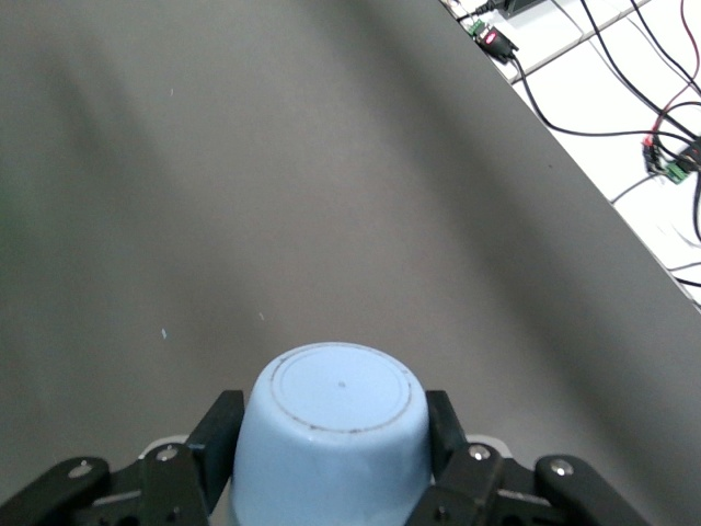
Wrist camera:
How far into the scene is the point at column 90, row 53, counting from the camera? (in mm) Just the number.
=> 763
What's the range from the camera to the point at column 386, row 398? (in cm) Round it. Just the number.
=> 13
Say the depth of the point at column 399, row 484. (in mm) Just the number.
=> 118
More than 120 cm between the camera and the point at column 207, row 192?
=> No
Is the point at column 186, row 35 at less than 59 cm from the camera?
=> No
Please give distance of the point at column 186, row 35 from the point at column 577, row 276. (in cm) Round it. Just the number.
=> 75
